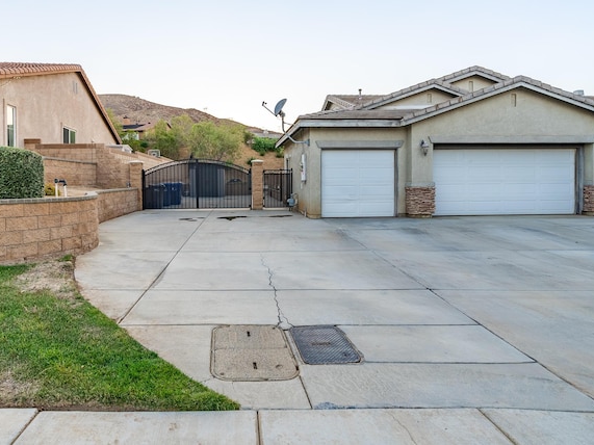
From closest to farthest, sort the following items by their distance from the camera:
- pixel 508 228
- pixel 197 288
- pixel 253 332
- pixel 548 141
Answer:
pixel 253 332 → pixel 197 288 → pixel 508 228 → pixel 548 141

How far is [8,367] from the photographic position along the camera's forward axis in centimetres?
396

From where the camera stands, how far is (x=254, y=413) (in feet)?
11.1

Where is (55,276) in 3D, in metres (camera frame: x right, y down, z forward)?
(-3.53, 0.79, 7.36)

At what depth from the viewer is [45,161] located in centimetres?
1665

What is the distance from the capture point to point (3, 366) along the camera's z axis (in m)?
3.97

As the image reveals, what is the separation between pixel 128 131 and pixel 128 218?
161 ft

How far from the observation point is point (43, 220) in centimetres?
852

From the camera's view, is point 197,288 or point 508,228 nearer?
point 197,288

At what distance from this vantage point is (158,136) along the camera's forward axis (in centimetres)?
5426

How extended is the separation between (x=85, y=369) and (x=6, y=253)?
5.09 metres

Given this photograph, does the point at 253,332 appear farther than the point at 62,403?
Yes

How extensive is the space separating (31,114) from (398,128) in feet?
47.1

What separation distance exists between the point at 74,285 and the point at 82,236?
2906 millimetres

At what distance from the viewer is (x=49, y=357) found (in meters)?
4.14

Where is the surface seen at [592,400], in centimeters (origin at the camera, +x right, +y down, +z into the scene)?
(220, 133, 364)

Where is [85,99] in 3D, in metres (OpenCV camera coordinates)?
(-11.28, -6.59, 26.81)

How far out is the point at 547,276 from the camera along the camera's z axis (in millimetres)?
7989

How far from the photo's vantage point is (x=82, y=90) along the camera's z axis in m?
26.1

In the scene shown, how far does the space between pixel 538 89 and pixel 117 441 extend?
1755 centimetres

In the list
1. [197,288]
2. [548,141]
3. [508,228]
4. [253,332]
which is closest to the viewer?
[253,332]

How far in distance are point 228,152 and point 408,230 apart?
39.3 m

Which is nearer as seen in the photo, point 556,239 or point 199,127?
point 556,239
